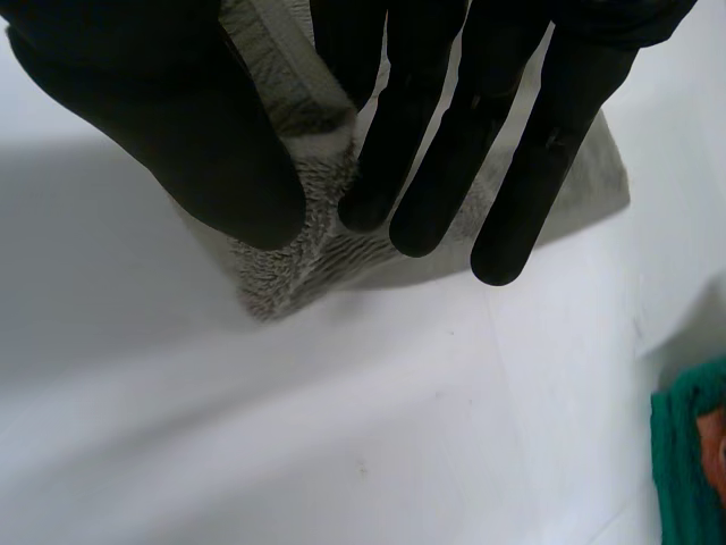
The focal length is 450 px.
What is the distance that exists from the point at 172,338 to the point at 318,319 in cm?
6.4

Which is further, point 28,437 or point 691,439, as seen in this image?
point 691,439

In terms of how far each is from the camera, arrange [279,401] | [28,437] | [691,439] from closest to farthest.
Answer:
[28,437] → [279,401] → [691,439]

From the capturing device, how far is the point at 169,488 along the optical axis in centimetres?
18.1

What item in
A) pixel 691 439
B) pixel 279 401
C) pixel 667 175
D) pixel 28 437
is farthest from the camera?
pixel 667 175

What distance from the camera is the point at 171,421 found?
18.3cm

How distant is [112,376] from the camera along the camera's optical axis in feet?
0.58

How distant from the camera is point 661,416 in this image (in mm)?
328

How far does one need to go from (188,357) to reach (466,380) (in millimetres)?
147

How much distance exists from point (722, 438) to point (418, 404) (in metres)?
0.23

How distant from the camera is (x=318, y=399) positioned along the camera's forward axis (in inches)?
8.25

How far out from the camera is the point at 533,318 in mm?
281

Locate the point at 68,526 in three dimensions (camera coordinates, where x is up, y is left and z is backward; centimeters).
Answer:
(-9.7, 10.9, -16.7)

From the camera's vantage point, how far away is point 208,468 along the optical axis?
0.19m

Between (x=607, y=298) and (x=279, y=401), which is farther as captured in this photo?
(x=607, y=298)

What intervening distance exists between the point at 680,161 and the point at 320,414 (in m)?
0.44

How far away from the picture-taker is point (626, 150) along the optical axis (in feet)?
1.24

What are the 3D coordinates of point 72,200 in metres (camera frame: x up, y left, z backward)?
(0.027, 0.114, -0.176)

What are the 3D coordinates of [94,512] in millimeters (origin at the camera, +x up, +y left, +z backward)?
(-94, 101, -170)

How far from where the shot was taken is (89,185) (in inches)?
7.05

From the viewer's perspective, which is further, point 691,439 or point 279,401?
point 691,439

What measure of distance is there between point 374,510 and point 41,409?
0.15 metres

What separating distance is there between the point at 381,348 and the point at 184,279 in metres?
0.10
